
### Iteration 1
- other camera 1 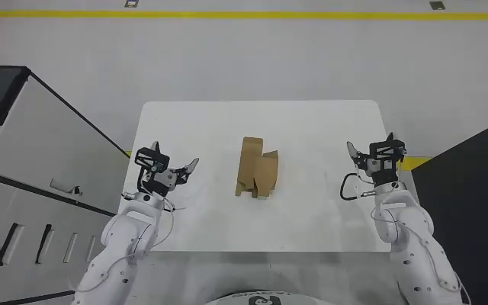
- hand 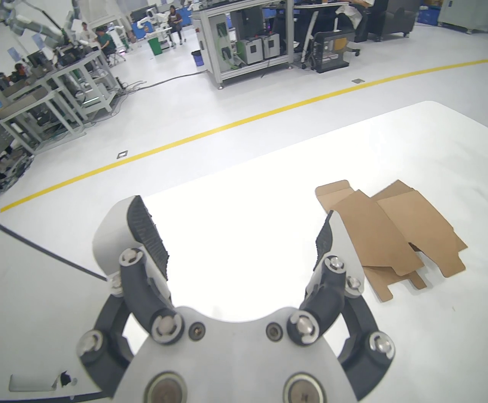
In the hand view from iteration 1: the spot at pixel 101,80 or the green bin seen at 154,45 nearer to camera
The spot at pixel 101,80
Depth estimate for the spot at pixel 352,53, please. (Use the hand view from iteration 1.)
2.71 metres

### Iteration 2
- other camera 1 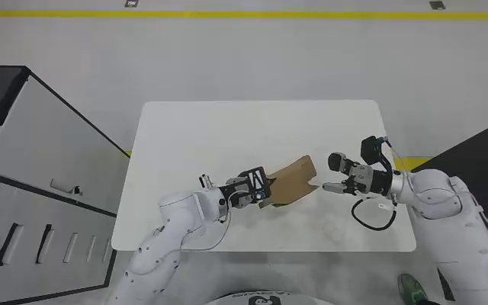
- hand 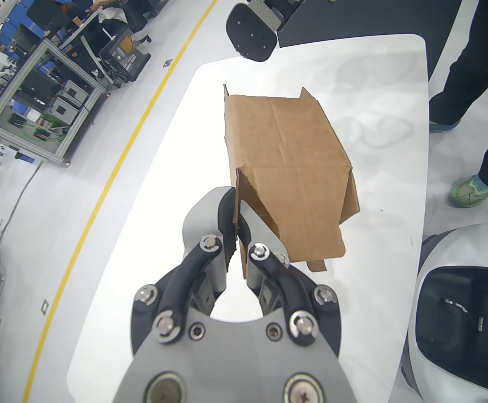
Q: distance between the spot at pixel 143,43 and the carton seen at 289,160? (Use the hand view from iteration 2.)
3.85 metres
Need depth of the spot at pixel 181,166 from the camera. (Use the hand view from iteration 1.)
1.69 metres

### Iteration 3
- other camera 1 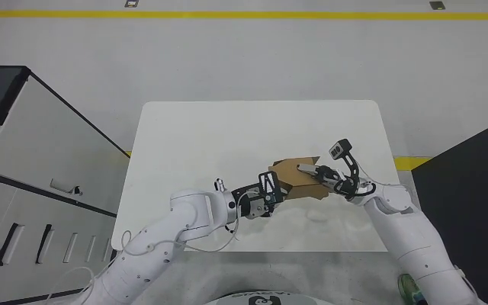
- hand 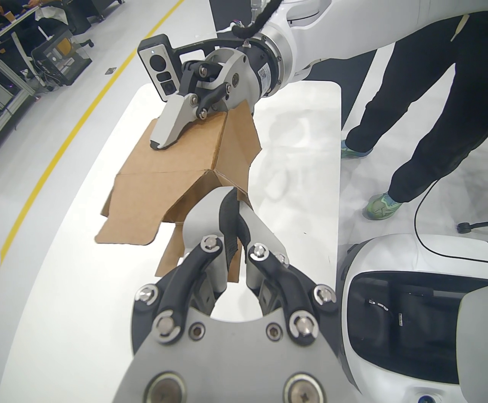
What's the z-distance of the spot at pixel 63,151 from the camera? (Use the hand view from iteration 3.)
1.52 metres
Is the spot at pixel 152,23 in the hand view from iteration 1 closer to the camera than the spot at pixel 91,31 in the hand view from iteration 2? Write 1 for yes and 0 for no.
0
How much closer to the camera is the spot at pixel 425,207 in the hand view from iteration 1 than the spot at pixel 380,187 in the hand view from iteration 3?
0.73 metres
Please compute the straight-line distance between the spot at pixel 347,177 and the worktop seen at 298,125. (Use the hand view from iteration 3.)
0.83 metres
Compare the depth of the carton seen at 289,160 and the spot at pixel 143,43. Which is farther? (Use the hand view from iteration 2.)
The spot at pixel 143,43
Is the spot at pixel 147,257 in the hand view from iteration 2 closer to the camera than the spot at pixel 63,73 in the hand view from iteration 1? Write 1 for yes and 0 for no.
1
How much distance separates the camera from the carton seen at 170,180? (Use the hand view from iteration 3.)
0.13 metres
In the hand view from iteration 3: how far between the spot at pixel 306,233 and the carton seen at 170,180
0.26 metres
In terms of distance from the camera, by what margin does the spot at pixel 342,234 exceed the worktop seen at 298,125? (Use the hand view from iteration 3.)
0.53 metres
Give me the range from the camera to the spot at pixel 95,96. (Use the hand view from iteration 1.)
2.84 metres
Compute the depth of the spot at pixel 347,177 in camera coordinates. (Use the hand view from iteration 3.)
1.06 metres
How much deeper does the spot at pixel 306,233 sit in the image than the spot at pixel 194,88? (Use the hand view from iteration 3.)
0.17 metres
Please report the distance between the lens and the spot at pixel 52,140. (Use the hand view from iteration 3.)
1.62 metres
